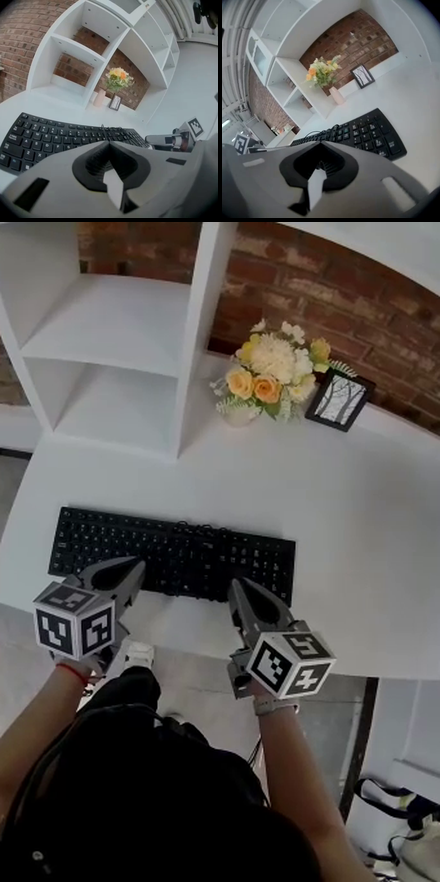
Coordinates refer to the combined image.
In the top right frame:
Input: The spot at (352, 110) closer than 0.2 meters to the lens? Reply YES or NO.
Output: NO
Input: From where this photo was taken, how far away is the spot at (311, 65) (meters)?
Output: 0.28 meters
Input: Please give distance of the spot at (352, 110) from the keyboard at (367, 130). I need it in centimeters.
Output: 17 centimeters
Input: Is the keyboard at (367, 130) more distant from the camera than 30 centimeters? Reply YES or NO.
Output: NO
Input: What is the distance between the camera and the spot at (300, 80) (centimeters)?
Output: 33 centimeters
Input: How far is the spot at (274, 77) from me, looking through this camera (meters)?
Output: 0.36 meters
